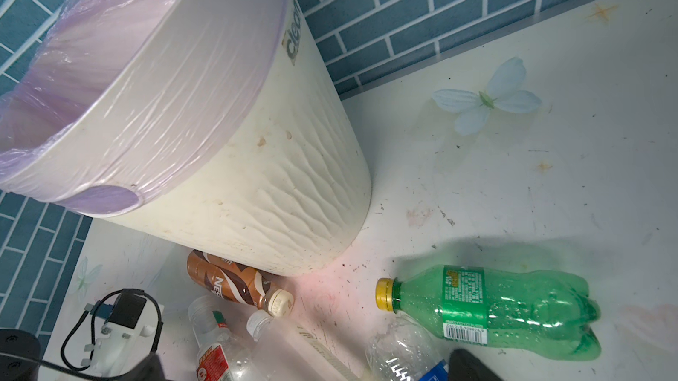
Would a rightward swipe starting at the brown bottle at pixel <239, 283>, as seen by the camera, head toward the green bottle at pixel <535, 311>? yes
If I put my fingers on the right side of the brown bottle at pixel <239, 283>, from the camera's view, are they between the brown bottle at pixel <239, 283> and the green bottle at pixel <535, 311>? yes
